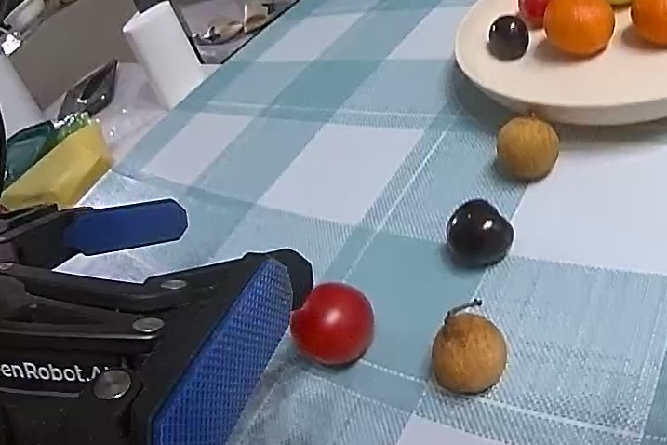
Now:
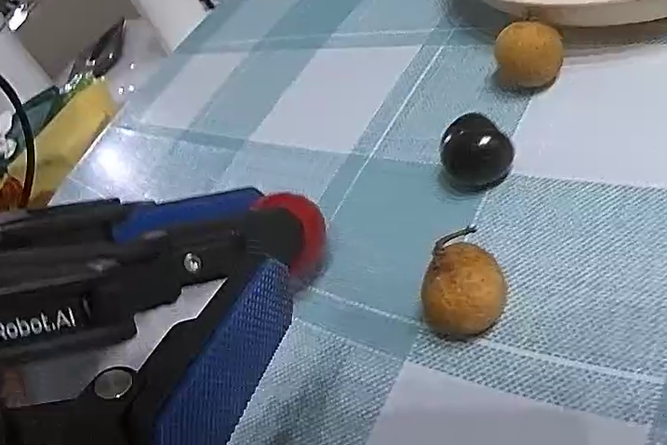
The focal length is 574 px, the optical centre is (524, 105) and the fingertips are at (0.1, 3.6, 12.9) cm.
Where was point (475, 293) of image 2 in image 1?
[482, 356]
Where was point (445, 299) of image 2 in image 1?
[454, 361]
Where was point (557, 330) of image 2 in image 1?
[549, 391]
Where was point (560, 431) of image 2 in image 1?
out of view
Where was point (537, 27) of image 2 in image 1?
[537, 124]
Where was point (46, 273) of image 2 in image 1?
[68, 313]
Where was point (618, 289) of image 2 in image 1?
[603, 358]
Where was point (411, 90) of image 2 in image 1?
[416, 172]
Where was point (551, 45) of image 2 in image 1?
[548, 140]
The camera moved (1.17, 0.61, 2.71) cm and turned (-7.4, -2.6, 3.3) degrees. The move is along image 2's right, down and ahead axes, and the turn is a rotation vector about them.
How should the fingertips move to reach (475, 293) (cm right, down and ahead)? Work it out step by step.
In image 1: (482, 356)
Lens distortion: large, but it mostly cancels out here
Without the rotation = (482, 356) rotated by (7.4, 2.6, -3.3) degrees = (521, 273)
Shift in x = 521 − 475 = 46 px
Pixels from centre = 521 − 524 = -3 px
Depth = (focal length × move right − pixels from centre × move ahead) / shift = (574 × 1.17 − (-3) × 2.71) / 46 = (671.58 − (-8.13)) / 46 = 679.71 / 46 = 14.8 cm
Right of the camera ≈ -1.3 cm
Down from the camera ≈ 5.0 cm
From the fingertips = (right, down, depth) − fingertips = (-1.3, 5.0, 14.8) − (0.1, 3.6, 12.9) = (-1.4, 1.4, 1.9) cm
Between the fingers? no
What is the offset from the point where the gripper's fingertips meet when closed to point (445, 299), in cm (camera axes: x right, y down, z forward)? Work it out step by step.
In image 1: (454, 361)
Lens distortion: large, but it mostly cancels out here
Without the rotation = (454, 361) rotated by (7.4, 2.6, -3.3) degrees = (495, 278)
Shift in x = 495 − 445 = 50 px
Pixels from centre = 495 − 524 = -29 px
Depth = (focal length × move right − pixels from centre × move ahead) / shift = (574 × 1.17 − (-29) × 2.71) / 50 = (671.58 − (-78.59)) / 50 = 750.17 / 50 = 15.0 cm
Right of the camera ≈ -2.2 cm
Down from the camera ≈ 5.3 cm
From the fingertips = (right, down, depth) − fingertips = (-2.2, 5.3, 15.0) − (0.1, 3.6, 12.9) = (-2.3, 1.7, 2.1) cm
Between the fingers? no
